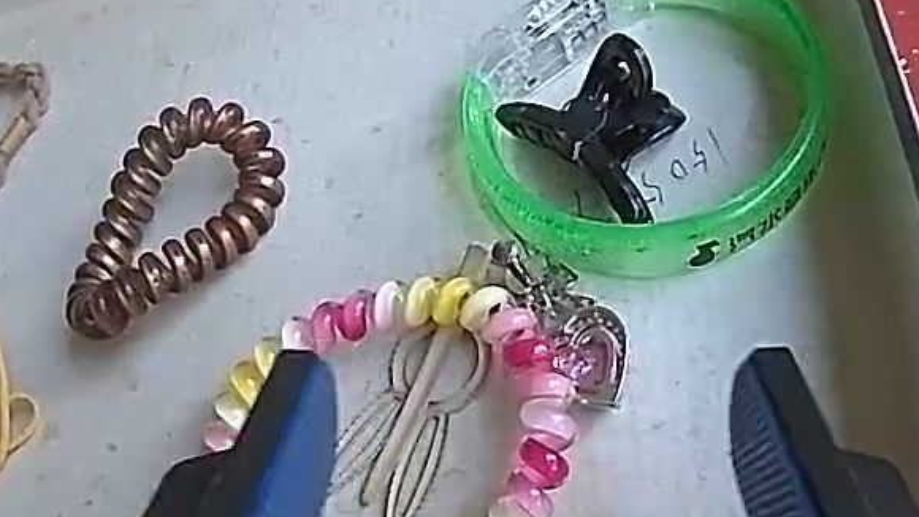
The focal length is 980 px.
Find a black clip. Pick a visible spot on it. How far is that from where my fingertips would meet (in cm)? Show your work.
Where the fingertips would meet: at (536, 398), depth ≈ 12.9 cm
Black clip: at (620, 110), depth ≈ 18.5 cm
Ahead = object depth − fingertip depth = 18.5 − 12.9 = 5.6 cm
Right of the fingertips ≈ 1.6 cm
Down from the fingertips ≈ -4.0 cm
Straight-line distance = √(ahead² + right² + down²) = √(5.6² + 1.6² + (-4.0)²) = 7.1 cm
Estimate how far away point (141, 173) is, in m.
0.204
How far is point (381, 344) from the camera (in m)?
0.185
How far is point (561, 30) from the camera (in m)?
0.206
